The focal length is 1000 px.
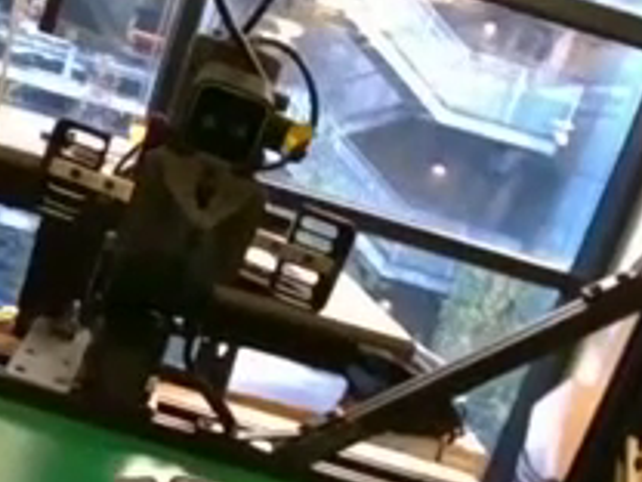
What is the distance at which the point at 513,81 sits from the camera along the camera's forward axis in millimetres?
3566

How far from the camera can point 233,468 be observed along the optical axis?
75.8cm

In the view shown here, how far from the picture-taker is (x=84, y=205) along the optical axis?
58.5cm

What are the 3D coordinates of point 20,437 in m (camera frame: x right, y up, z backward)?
(-0.206, -0.135, -0.662)

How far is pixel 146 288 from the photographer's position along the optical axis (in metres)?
0.71

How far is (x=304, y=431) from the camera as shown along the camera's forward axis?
779mm

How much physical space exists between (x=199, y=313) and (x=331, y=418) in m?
0.13

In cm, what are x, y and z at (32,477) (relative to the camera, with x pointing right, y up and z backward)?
(-17.9, -14.8, -60.0)

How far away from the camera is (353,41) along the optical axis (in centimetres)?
348.7

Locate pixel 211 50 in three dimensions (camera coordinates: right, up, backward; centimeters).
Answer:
(-6.8, 11.4, -61.9)

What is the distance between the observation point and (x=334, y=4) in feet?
11.37

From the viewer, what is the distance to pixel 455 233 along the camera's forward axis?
360.9cm

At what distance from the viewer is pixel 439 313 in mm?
3689
